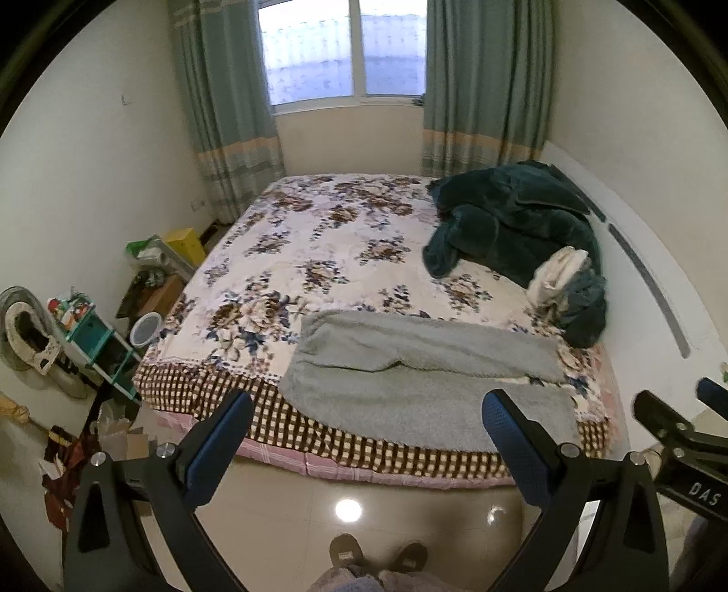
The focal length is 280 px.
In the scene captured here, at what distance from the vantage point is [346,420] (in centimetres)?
69.5

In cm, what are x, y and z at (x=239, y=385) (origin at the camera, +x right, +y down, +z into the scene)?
(-39.8, 23.9, 78.1)

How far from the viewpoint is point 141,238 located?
1.50 meters

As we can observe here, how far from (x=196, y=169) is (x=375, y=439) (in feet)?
8.26

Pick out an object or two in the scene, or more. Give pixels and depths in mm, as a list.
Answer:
- grey pants (423, 378): 785 mm
- bed (318, 254): 1197 mm

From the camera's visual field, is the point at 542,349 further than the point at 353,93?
No

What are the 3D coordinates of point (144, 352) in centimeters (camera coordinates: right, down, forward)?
(-131.5, 26.1, 124.1)

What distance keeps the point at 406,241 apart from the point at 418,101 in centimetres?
122.3

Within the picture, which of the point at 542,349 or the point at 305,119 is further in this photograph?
the point at 305,119

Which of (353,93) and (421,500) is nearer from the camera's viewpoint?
(421,500)

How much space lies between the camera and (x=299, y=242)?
50.03 inches

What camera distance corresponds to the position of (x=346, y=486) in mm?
968

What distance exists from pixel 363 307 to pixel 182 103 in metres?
2.30

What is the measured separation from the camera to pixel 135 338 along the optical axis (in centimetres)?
124.3

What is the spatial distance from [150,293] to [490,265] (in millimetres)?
2025

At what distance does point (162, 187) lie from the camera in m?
1.59

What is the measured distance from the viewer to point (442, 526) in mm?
836

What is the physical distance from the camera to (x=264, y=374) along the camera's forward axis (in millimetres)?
809
